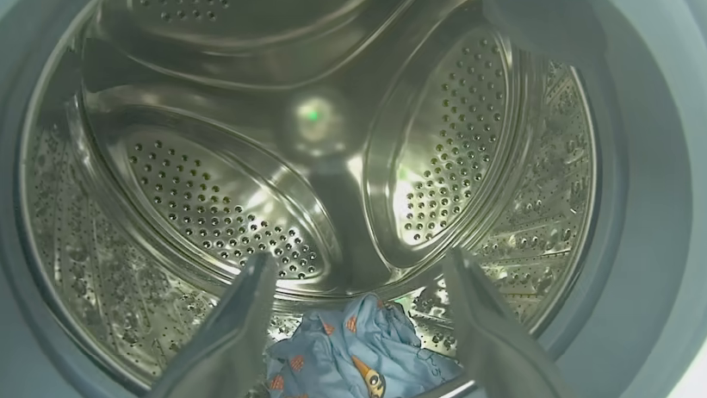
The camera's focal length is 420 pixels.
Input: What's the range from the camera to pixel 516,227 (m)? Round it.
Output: roughly 0.50 metres
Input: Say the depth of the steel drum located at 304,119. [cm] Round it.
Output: roughly 46 centimetres
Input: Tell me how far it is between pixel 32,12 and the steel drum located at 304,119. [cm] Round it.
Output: roughly 34 centimetres
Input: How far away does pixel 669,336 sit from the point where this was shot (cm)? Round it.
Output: roughly 18 centimetres
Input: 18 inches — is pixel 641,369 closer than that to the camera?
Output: yes
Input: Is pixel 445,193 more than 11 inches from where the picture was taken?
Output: yes
